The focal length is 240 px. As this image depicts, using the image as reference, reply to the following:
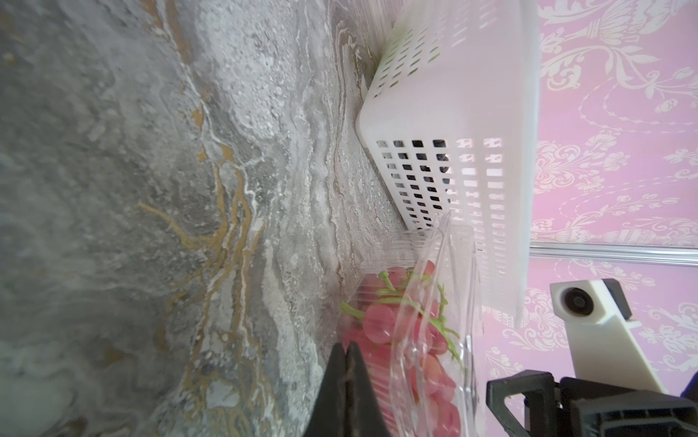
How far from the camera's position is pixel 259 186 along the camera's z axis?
11.2cm

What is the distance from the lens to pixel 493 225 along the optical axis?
0.578 ft

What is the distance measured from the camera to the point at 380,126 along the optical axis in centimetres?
16.6

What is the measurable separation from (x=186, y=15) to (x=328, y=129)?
86 mm

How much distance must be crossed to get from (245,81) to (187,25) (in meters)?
0.025

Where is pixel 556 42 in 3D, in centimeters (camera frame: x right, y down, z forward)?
(34.6, -26.6, 40.3)

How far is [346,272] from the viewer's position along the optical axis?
17.0 cm

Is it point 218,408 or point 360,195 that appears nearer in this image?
point 218,408

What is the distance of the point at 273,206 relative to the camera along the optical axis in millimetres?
118

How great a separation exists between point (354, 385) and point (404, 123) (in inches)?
5.24

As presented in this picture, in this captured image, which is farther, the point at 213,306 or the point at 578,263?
the point at 578,263

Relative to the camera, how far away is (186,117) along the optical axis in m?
0.086

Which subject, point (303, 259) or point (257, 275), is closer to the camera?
point (257, 275)

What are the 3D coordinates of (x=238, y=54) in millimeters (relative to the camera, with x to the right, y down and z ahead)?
(-46, -64, 105)

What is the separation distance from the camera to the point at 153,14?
0.079 meters

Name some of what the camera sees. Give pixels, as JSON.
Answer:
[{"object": "part-raised clear lid", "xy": [445, 234]}]

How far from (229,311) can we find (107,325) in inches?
1.43

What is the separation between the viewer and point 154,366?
7.6 cm
